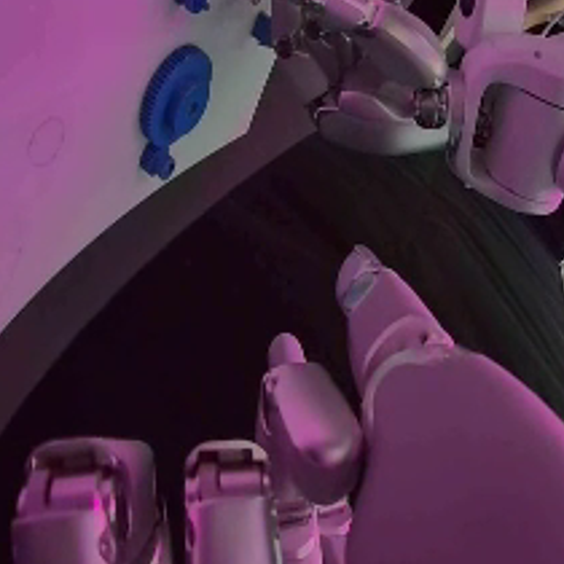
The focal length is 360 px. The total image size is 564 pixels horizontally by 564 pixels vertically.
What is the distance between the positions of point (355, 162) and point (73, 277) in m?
1.217

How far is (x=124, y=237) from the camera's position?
1.085 ft

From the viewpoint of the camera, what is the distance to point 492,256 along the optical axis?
1702 millimetres

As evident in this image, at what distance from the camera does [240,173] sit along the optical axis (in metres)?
0.503

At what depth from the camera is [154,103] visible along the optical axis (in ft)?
0.772

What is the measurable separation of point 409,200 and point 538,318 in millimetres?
982

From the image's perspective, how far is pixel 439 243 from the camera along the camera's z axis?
1.410 metres

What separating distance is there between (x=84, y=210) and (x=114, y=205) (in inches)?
1.26

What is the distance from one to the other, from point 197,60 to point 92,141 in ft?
0.260

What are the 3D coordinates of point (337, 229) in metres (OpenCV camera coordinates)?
(0.156, -0.124, 1.065)

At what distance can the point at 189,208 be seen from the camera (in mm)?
423

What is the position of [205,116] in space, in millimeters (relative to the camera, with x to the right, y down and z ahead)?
(-71, -118, 324)

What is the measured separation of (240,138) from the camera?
1.418 feet

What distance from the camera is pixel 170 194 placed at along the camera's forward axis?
36.7cm

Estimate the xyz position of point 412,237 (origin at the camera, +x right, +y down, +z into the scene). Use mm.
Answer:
(474, -146, 1306)

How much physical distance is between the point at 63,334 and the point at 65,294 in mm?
38

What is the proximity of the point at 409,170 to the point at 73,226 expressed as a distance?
5.298ft

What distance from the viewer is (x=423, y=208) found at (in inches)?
58.74
